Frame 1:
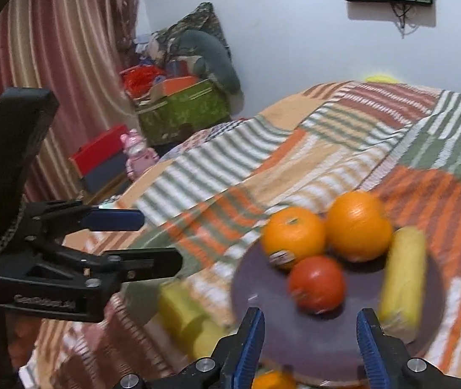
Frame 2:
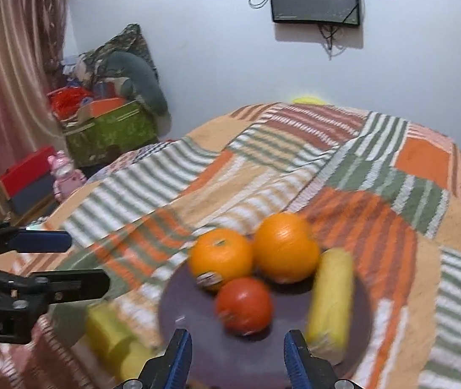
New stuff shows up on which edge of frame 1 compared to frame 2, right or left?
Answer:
left
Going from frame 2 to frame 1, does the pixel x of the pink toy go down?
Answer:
no
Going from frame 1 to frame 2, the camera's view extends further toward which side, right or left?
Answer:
right
